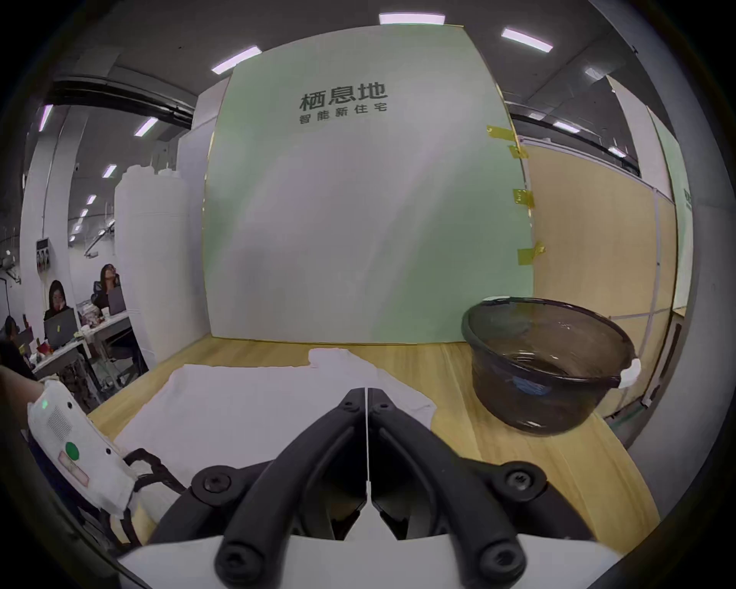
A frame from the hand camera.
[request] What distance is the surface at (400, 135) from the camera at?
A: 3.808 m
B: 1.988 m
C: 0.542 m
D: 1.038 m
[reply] C
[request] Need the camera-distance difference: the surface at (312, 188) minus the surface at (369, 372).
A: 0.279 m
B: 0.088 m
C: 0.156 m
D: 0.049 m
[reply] B
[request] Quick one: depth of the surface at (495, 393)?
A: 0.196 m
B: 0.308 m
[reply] B
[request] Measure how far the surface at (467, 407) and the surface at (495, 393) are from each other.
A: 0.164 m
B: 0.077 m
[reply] B
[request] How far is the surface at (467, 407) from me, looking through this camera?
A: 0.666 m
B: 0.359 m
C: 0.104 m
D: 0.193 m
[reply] B
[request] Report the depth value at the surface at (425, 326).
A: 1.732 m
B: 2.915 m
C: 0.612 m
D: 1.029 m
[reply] C
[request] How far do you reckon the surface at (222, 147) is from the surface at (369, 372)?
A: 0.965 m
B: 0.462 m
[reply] A
